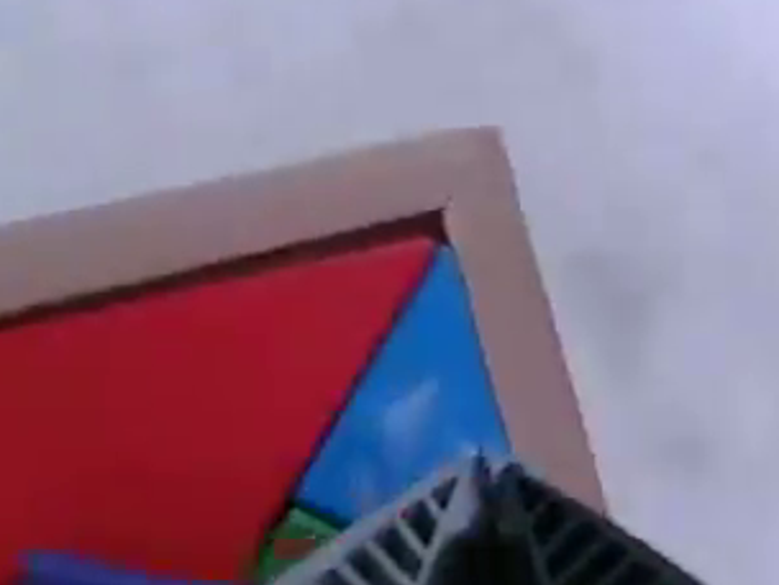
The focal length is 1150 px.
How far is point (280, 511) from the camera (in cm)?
12.2
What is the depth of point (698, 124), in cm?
15.3
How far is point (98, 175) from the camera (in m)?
0.13
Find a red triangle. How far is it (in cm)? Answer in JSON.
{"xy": [137, 432], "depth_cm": 11.9}
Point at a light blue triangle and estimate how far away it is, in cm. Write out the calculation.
Pixel: (421, 409)
Edge pixels: (367, 372), (500, 454)
Size in the image = √((500 − 367)² + (454 − 372)²) = 156 px
Actual size ≈ 1.7 cm
Depth = focal length × actual size / size in the image = 1150 × 1.7 / 156 = 12.5 cm
